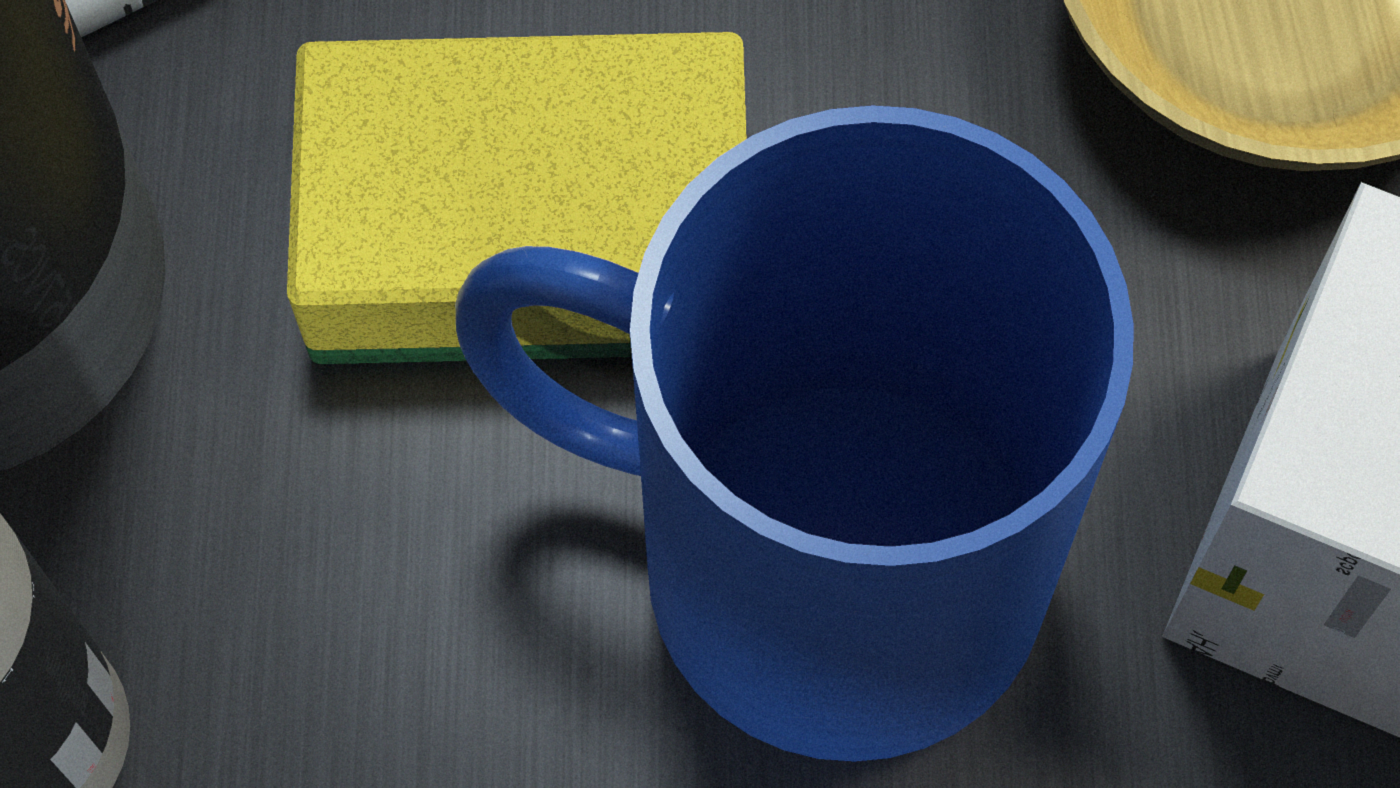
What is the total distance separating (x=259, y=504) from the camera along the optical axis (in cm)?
51.9

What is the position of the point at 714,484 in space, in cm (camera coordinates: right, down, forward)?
(0.2, 1.4, 39.8)

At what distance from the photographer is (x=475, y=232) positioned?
1.661 ft

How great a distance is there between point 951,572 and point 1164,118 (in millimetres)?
152

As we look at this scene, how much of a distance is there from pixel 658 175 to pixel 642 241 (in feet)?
0.05

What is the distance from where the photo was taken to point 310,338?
517 mm

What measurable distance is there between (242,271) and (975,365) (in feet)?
0.51

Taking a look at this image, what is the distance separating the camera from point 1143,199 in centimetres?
54.3

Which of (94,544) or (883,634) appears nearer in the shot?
(883,634)

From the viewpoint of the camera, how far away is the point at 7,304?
0.47 m

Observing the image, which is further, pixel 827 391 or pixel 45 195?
pixel 827 391

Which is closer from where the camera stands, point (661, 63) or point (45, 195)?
point (45, 195)

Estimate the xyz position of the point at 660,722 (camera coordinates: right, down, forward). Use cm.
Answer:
(-0.8, 6.3, 50.1)

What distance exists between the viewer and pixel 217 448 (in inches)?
20.60

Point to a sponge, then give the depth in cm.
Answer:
[488,175], 51.1 cm

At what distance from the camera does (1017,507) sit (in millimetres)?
513

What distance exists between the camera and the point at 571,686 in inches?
19.84

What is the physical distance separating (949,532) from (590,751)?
0.08m
